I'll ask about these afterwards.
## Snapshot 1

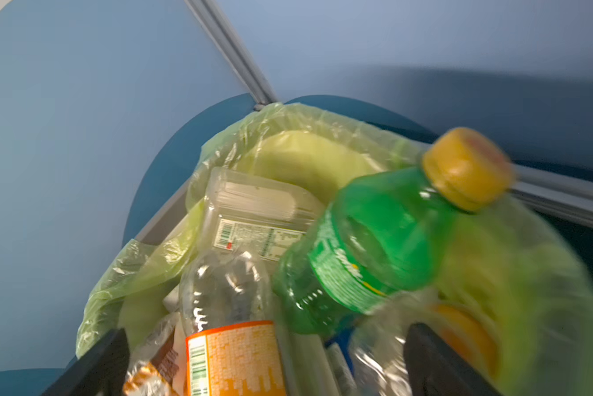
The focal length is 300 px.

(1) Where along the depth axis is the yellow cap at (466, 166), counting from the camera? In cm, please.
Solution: about 11.8 cm
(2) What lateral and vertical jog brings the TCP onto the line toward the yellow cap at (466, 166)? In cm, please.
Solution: right 8.6 cm, up 3.7 cm
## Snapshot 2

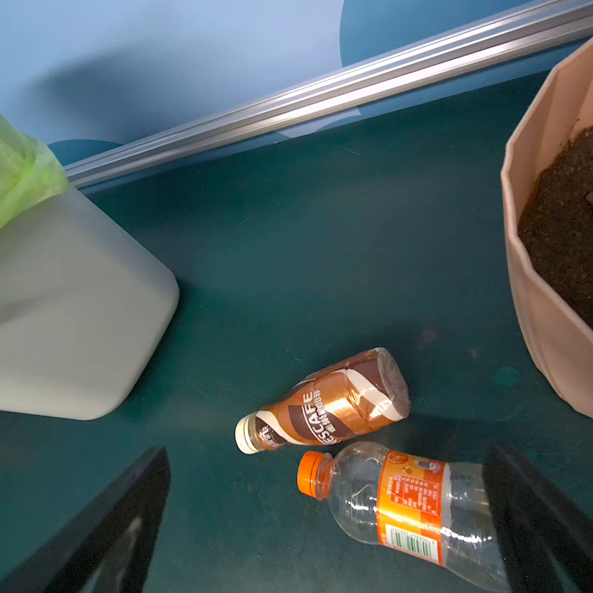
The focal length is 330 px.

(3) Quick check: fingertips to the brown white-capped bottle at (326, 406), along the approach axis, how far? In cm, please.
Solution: about 12.9 cm
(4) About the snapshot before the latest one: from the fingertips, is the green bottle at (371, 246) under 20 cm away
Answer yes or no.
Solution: yes
